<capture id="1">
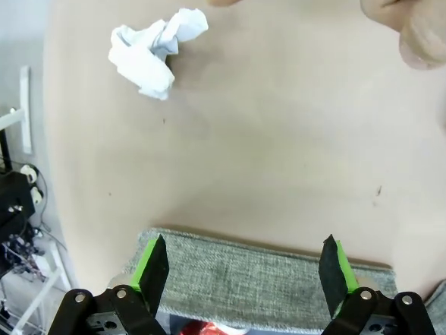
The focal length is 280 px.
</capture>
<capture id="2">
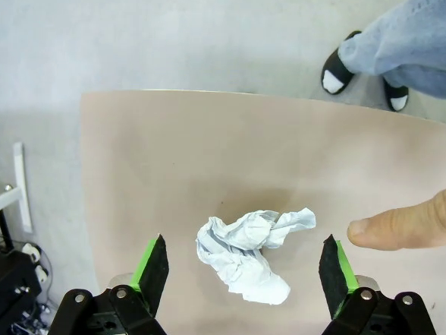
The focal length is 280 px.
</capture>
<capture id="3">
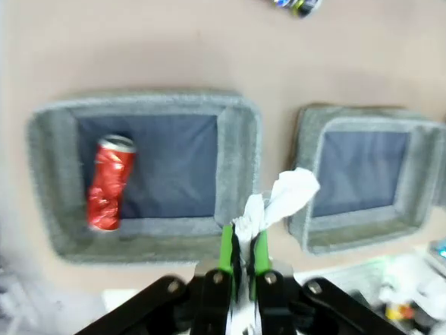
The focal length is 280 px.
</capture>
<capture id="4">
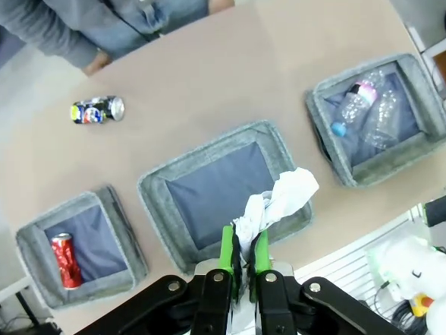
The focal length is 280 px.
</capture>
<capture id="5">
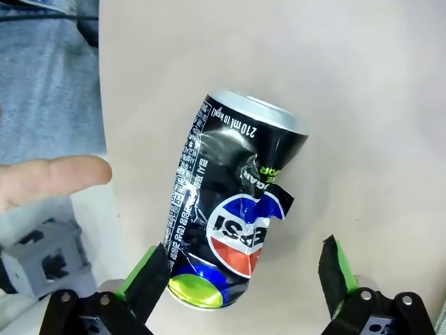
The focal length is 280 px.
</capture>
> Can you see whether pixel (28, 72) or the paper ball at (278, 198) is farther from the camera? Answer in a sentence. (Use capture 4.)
Pixel (28, 72) is farther.
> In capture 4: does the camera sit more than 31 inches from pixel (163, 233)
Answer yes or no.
no
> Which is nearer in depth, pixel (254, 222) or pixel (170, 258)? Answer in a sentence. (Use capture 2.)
Pixel (254, 222) is closer to the camera.
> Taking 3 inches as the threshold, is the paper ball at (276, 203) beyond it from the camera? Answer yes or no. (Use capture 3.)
yes
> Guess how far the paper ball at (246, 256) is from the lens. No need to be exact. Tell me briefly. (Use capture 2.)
Estimated at 6 inches.
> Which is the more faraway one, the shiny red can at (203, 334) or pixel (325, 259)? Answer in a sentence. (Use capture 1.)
I'd go with the shiny red can at (203, 334).
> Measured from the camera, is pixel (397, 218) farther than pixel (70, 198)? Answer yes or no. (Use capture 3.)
yes
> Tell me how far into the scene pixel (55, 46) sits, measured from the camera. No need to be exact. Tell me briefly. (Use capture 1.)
Looks like 8 inches.
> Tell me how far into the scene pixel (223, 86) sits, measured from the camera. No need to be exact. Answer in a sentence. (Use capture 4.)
It's 22 inches away.
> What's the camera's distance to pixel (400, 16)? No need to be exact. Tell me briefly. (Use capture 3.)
15 inches, roughly.
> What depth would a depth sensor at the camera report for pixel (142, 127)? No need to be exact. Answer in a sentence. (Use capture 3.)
I'd estimate 15 inches.
